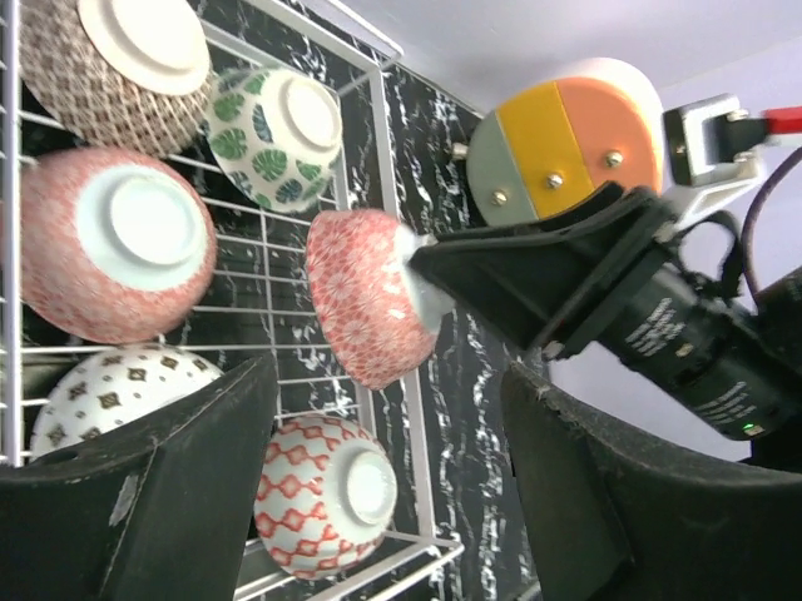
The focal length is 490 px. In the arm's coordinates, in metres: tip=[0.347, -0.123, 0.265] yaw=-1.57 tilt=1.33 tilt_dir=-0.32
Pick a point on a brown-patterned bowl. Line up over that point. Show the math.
Brown-patterned bowl: at (120, 74)
Where the gripper would land: (137, 400)
Error right in the picture ≈ -0.039 m
Error up in the picture ≈ 0.172 m
Picture right, in the arm's axes = (cos(yaw), sin(yaw)) = (cos(-1.57), sin(-1.57)) = (0.001, -1.000)
Picture up, in the arm's axes = (-sin(yaw), cos(yaw)) = (1.000, 0.001)
Move = error right × picture right + error up × picture up = -0.039 × (0.001, -1.000) + 0.172 × (1.000, 0.001) = (0.172, 0.039) m
Goal = tip + move = (0.347, -0.123) + (0.172, 0.039) = (0.519, -0.084) m
Length of the move = √(0.172² + 0.039²) = 0.176 m
Lined up already (within 0.02 m)? 0.176 ≥ 0.02, so no
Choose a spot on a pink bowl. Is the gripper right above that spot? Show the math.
Pink bowl: at (377, 334)
Where the gripper would land: (137, 400)
Error right in the picture ≈ 0.076 m
Error up in the picture ≈ 0.035 m
Picture right, in the arm's axes = (cos(yaw), sin(yaw)) = (cos(-1.57), sin(-1.57)) = (0.001, -1.000)
Picture up, in the arm's axes = (-sin(yaw), cos(yaw)) = (1.000, 0.001)
Move = error right × picture right + error up × picture up = 0.076 × (0.001, -1.000) + 0.035 × (1.000, 0.001) = (0.035, -0.076) m
Goal = tip + move = (0.347, -0.123) + (0.035, -0.076) = (0.382, -0.199) m
Length of the move = √(0.035² + (-0.076)²) = 0.084 m
Lined up (within 0.02 m)? 0.084 ≥ 0.02, so no
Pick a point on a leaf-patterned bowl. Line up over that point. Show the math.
Leaf-patterned bowl: at (273, 124)
Where the gripper would land: (137, 400)
Error right in the picture ≈ 0.061 m
Error up in the picture ≈ 0.198 m
Picture right, in the arm's axes = (cos(yaw), sin(yaw)) = (cos(-1.57), sin(-1.57)) = (0.001, -1.000)
Picture up, in the arm's axes = (-sin(yaw), cos(yaw)) = (1.000, 0.001)
Move = error right × picture right + error up × picture up = 0.061 × (0.001, -1.000) + 0.198 × (1.000, 0.001) = (0.198, -0.061) m
Goal = tip + move = (0.347, -0.123) + (0.198, -0.061) = (0.545, -0.184) m
Length of the move = √(0.198² + (-0.061)²) = 0.207 m
Lined up already (within 0.02 m)? 0.207 ≥ 0.02, so no
